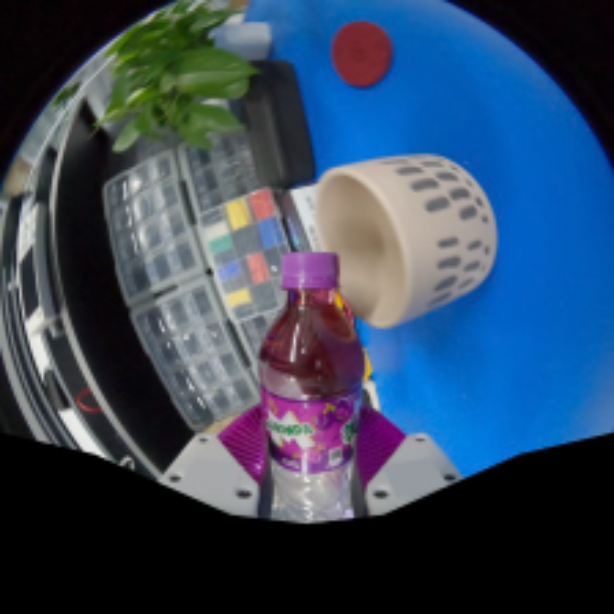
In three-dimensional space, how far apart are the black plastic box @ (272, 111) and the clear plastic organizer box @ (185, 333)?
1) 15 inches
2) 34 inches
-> 1) 15 inches
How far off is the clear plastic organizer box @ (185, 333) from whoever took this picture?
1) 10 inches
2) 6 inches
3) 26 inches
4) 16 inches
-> 4) 16 inches
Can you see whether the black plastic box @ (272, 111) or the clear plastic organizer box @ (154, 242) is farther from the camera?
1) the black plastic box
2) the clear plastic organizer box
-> 2) the clear plastic organizer box
